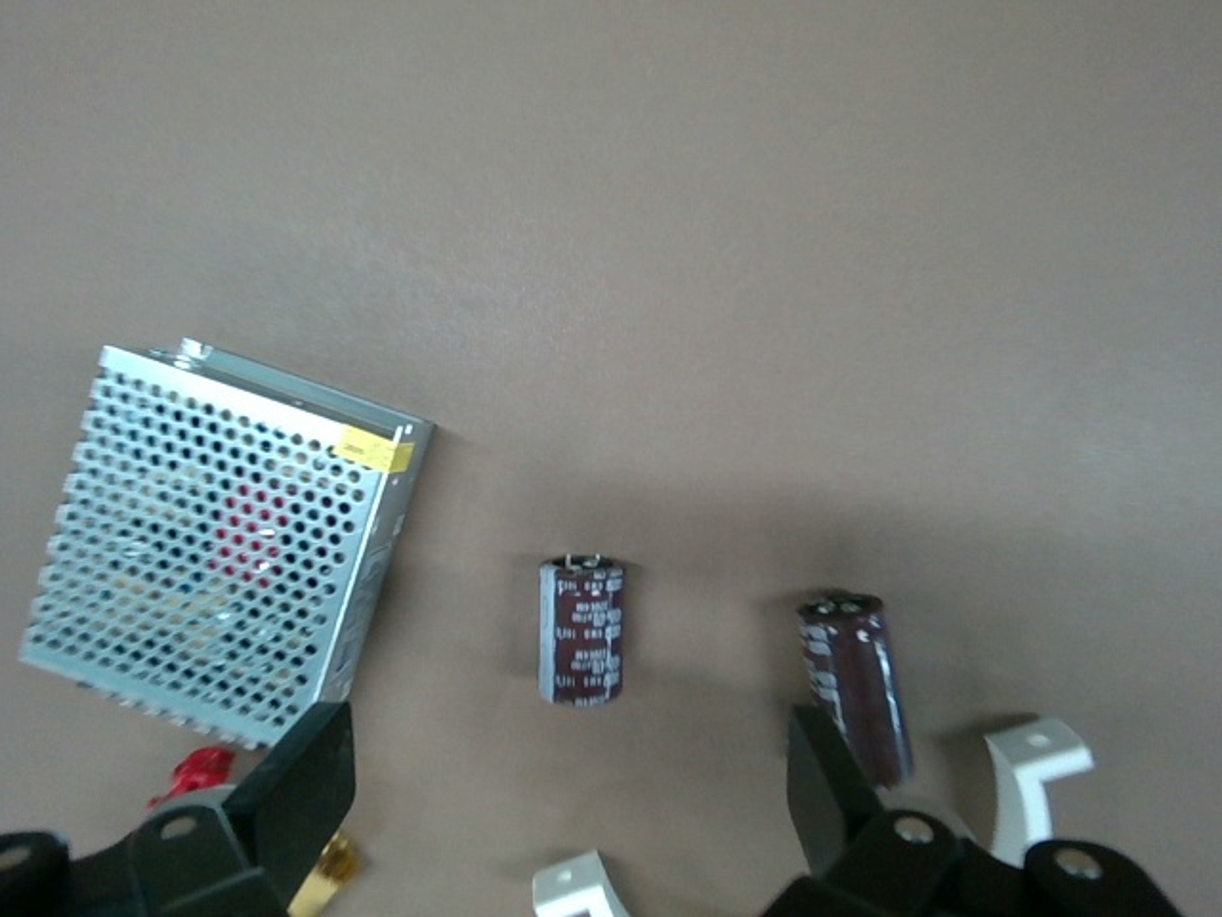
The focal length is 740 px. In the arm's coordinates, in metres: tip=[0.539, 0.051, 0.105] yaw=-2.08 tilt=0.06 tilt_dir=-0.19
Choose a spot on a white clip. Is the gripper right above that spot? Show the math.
White clip: pixel (1035, 759)
Going straight down, the gripper lands at: (592, 644)
Gap right in the image: about 0.151 m
Gap up in the image: about -0.042 m
Image right, in the arm's axes = (cos(yaw), sin(yaw)) = (cos(-2.08), sin(-2.08)) = (-0.487, -0.873)
Image up, in the arm's axes = (-sin(yaw), cos(yaw)) = (0.873, -0.487)
Move = gap right * image right + gap up * image up = 0.151 * (-0.487, -0.873) + (-0.042) * (0.873, -0.487) = (-0.110, -0.111) m
Target = tip + move = (0.539, 0.051) + (-0.110, -0.111) = (0.429, -0.060) m
Length of the move = sqrt((-0.110)^2 + (-0.111)^2) = 0.156 m
Lined up (within 0.02 m)? 0.156 >= 0.02, so no
